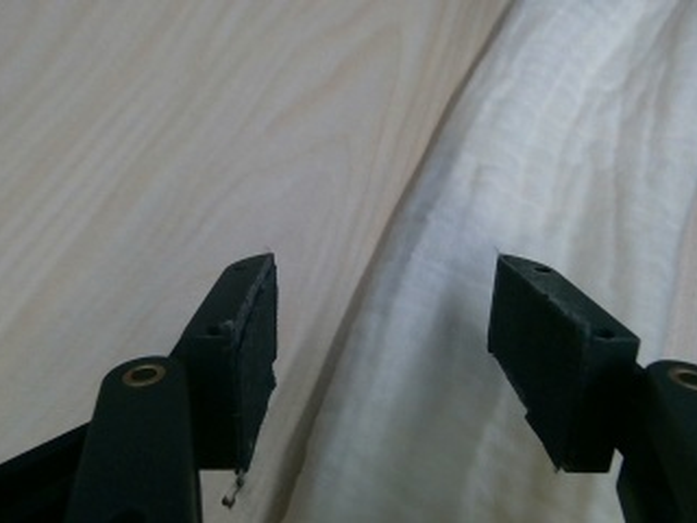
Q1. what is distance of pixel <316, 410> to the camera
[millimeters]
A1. Somewhere near 120 mm.

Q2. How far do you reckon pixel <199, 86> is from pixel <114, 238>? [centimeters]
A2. 6.2 cm

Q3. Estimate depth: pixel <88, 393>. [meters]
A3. About 0.119 m from the camera.

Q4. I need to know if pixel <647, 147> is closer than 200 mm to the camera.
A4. Yes

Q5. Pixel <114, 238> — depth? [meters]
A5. Roughly 0.137 m.

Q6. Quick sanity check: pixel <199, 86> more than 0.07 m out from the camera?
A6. Yes

